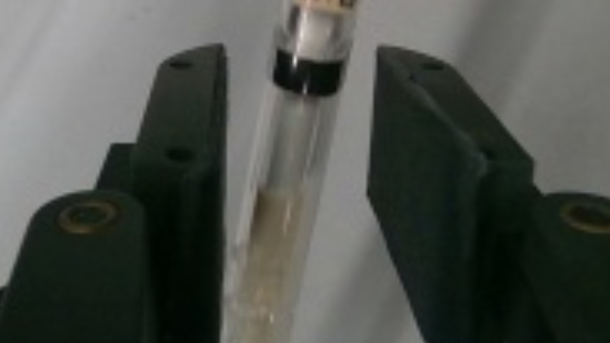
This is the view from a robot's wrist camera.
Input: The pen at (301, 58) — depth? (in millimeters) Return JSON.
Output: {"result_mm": 101}
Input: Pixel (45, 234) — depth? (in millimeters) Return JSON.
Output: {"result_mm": 70}
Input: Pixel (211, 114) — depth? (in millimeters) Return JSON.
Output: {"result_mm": 93}
